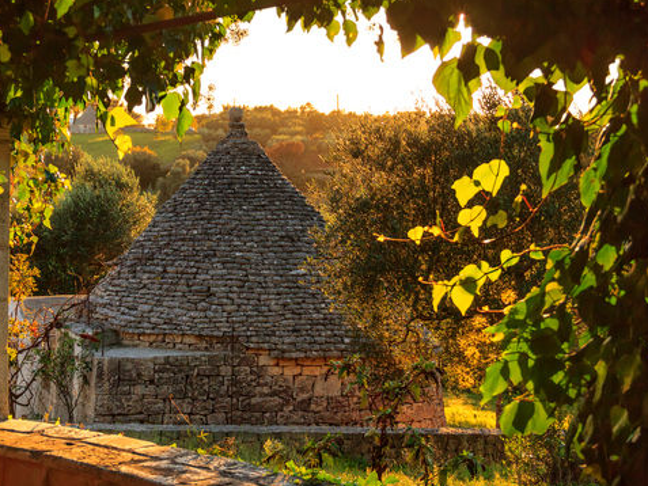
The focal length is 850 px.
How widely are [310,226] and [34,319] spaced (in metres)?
7.43

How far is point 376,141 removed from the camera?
14.7 metres

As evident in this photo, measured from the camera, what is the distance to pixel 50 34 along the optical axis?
2593 millimetres

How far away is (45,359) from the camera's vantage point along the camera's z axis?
1370cm

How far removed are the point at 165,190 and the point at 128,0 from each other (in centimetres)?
3851

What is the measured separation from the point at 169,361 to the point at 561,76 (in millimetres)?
12606

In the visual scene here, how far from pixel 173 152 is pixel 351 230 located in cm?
3868

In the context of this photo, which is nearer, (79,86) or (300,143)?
(79,86)

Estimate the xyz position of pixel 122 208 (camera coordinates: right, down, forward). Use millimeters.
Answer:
(-6374, -1100, 26783)

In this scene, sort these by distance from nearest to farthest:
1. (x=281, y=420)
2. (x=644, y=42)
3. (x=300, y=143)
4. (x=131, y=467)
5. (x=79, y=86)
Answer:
(x=644, y=42), (x=79, y=86), (x=131, y=467), (x=281, y=420), (x=300, y=143)

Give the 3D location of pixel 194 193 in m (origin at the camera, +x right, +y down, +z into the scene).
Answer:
(-2.69, -1.03, 17.66)

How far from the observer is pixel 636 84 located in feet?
5.51

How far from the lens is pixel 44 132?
16.8 feet

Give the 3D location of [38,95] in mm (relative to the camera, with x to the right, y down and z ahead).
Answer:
(-1338, -692, 3945)

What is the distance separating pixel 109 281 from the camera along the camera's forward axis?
16.7 metres

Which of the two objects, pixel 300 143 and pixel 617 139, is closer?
pixel 617 139

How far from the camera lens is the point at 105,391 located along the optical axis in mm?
13488

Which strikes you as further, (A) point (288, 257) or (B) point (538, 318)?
(A) point (288, 257)

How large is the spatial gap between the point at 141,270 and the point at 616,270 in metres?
15.2

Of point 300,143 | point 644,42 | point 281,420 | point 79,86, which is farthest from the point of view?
point 300,143

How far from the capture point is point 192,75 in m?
3.02

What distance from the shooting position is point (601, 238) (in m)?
1.83

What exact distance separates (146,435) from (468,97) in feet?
33.3
